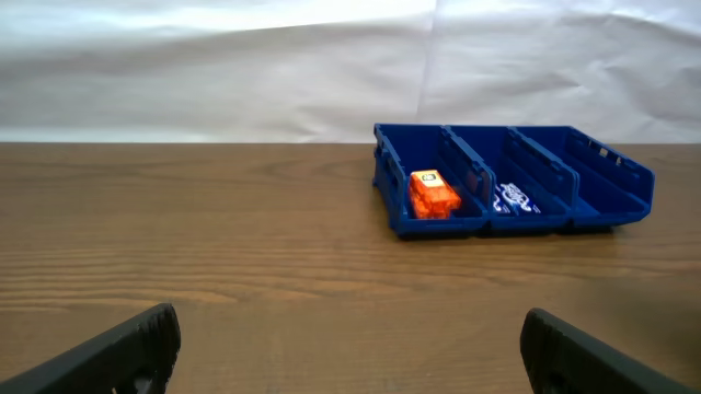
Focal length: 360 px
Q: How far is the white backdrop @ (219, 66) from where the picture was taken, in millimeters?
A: Close to 537 mm.
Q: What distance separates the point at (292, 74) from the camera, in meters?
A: It's 0.554 m away.
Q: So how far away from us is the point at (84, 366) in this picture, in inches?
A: The depth is 2.7 in.
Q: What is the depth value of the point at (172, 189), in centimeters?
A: Around 46.8 cm.
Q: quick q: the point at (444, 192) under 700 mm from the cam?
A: Yep
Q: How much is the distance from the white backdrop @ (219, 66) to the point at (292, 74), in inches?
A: About 4.4 in.
